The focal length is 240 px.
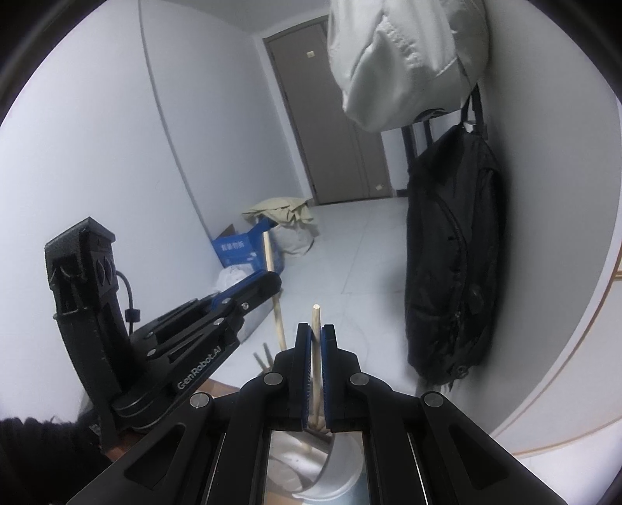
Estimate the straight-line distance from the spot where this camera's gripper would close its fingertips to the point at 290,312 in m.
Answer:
1.103

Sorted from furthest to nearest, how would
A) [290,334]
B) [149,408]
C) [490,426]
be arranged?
[290,334], [490,426], [149,408]

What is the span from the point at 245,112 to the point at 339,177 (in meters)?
1.149

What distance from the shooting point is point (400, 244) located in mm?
1462

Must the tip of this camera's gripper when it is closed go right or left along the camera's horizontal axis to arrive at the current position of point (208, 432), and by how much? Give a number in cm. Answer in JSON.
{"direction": "left", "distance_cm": 3.4}

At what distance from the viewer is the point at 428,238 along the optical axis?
27.2cm

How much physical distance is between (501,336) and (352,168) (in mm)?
2238

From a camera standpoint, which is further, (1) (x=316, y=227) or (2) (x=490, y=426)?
(1) (x=316, y=227)

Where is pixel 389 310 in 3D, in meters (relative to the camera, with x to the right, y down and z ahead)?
(0.329, 0.189, 1.033)

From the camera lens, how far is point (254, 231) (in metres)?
1.308

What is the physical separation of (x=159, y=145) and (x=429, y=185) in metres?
1.317

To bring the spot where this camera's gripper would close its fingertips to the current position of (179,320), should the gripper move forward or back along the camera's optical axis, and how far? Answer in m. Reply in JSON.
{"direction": "forward", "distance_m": 0.023}

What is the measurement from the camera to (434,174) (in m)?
0.267

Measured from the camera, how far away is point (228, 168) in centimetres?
147.3

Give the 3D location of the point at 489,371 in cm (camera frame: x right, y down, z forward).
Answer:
(29.9, 17.9, 30.6)

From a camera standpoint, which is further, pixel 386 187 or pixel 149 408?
pixel 386 187

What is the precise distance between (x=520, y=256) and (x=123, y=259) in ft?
4.208

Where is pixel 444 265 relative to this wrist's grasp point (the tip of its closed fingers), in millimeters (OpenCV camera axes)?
(152, -40, 127)

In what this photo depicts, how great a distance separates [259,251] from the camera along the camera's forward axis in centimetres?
134.0

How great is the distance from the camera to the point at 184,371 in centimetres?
10.5

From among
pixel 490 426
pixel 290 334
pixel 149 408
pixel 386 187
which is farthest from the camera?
pixel 386 187

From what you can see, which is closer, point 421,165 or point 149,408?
point 149,408

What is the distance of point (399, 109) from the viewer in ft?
0.588

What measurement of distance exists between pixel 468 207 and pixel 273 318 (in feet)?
3.594

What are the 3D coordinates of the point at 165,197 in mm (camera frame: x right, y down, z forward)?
(-785, -372, 1029)

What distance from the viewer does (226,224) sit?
1.475m

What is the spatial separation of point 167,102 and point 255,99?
973 mm
